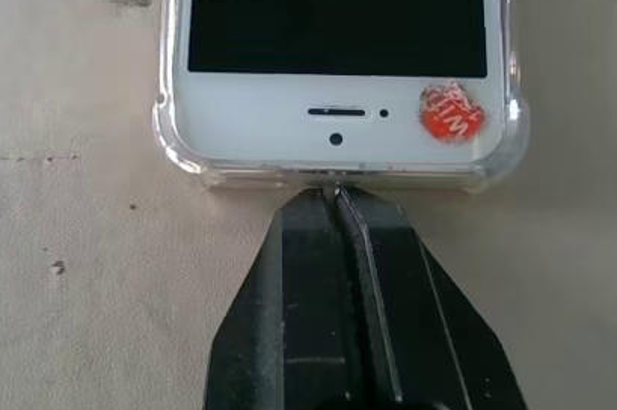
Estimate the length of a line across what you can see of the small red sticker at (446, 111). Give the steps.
Physical span ~ 1.2 cm
Edges: (424, 89), (472, 137)
Apparent span = sqrt((472 - 424)**2 + (137 - 89)**2) = 68 px
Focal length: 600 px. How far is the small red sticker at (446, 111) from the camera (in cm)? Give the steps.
Depth = focal length * physical span / apparent span = 600 * 1.2 / 68 = 10.6 cm
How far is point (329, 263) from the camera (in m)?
0.075
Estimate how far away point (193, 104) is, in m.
0.102
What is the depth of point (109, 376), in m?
0.095
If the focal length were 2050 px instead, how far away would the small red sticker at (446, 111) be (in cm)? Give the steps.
Depth = focal length * physical span / apparent span = 2050 * 1.2 / 68 = 36.2 cm
